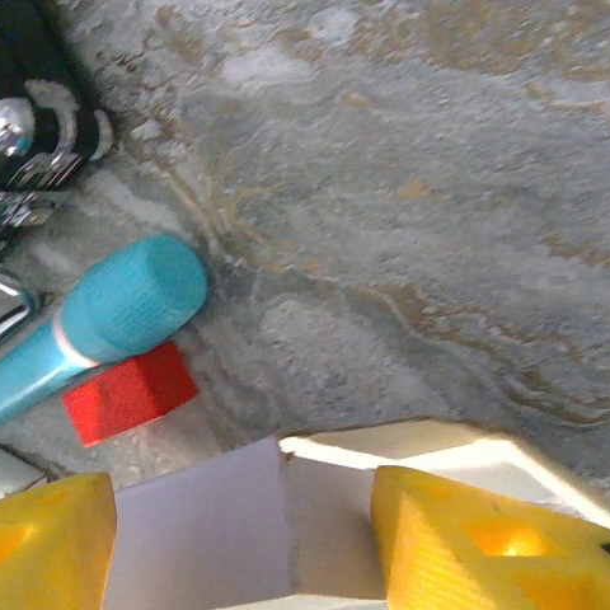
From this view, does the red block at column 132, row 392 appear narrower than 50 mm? Yes.
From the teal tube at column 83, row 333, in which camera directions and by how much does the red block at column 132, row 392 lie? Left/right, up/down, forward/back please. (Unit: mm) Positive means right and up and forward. (+19, -27, +10)
